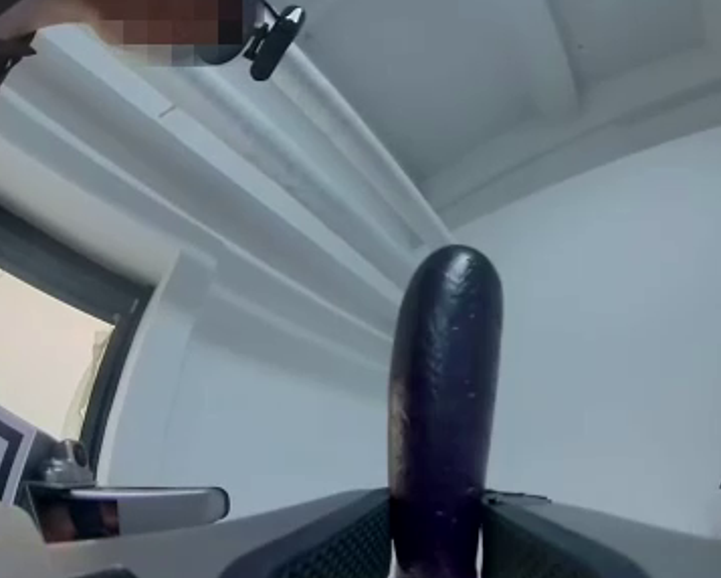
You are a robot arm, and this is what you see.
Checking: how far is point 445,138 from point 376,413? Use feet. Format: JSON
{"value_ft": 6.8}
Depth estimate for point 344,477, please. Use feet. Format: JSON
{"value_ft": 3.3}
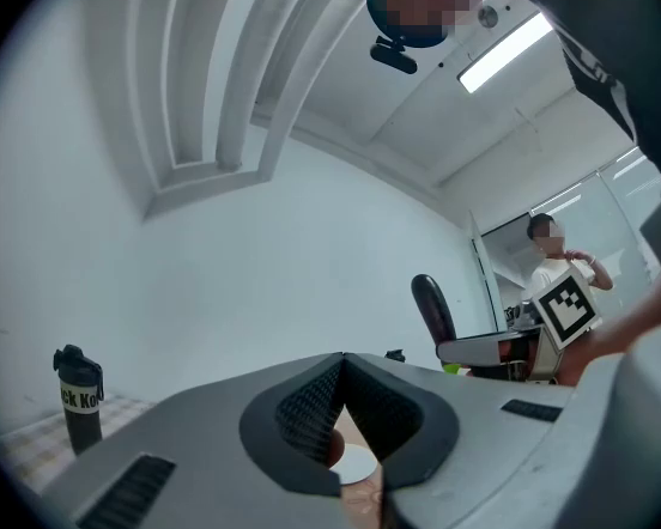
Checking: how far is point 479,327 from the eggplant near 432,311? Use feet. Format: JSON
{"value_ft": 7.1}
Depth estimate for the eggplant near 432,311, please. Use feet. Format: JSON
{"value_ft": 0.8}
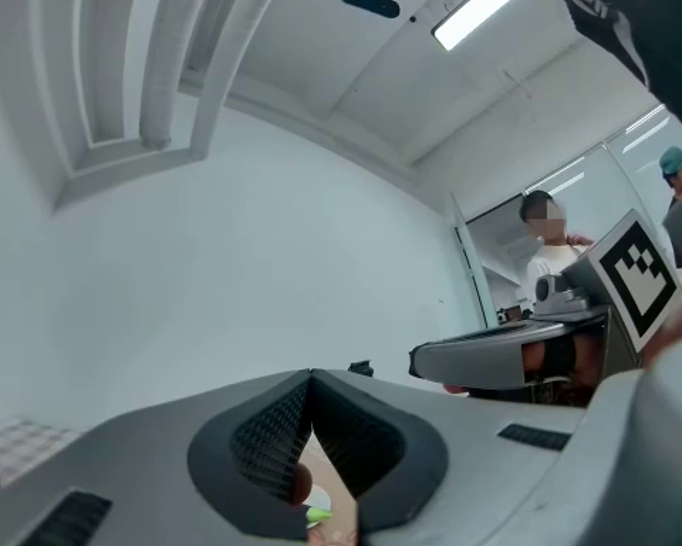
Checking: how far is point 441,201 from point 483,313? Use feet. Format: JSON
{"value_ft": 5.1}
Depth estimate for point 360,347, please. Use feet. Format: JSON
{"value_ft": 3.5}
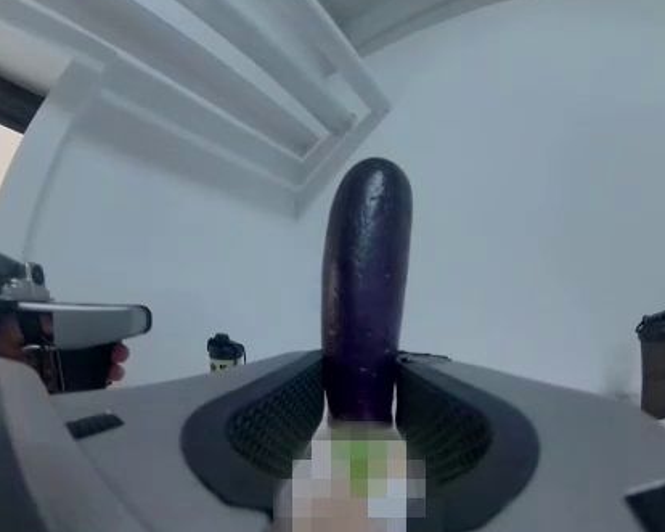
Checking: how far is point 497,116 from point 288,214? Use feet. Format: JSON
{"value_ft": 3.4}
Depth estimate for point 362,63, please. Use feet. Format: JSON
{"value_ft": 2.4}
